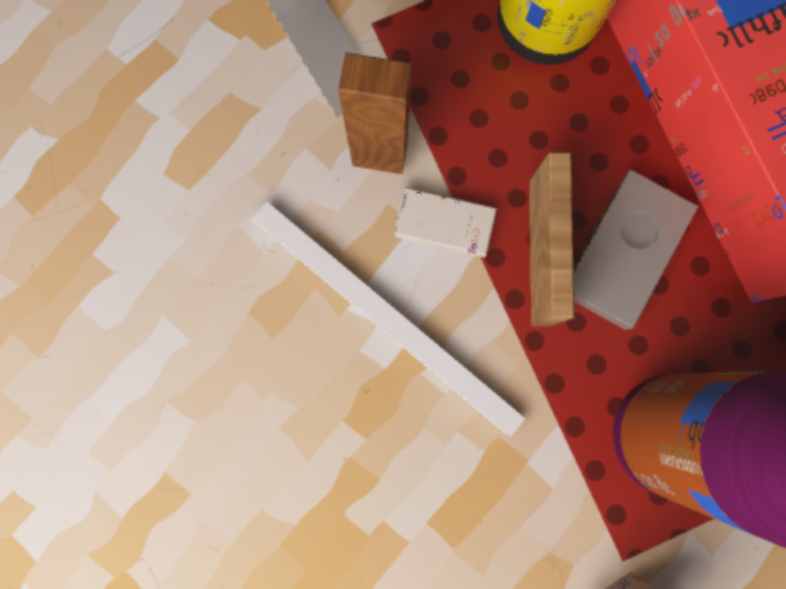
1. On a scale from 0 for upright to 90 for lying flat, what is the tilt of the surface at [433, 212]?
90 deg
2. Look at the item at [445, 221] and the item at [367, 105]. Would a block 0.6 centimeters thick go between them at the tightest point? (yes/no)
Yes
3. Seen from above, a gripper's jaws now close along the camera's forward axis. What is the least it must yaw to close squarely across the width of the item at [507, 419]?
40 deg
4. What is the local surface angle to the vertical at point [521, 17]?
0 deg
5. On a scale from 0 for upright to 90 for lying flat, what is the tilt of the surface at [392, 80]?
90 deg
